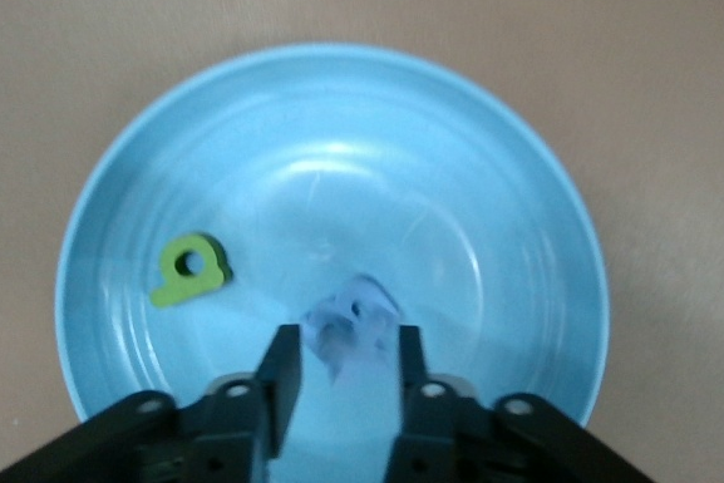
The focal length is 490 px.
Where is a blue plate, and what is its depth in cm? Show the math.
Pixel: (336, 162)
Edges: (67, 229), (594, 234)
Apparent size = sqrt((594 - 67)^2 + (234 - 229)^2) = 527 px
Actual size: about 18.4 cm
Depth = focal length * actual size / apparent size = 490 * 18.4 / 527 = 17.1 cm
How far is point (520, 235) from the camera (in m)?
0.182
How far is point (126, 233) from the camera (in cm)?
18.2
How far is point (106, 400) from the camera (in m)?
0.184
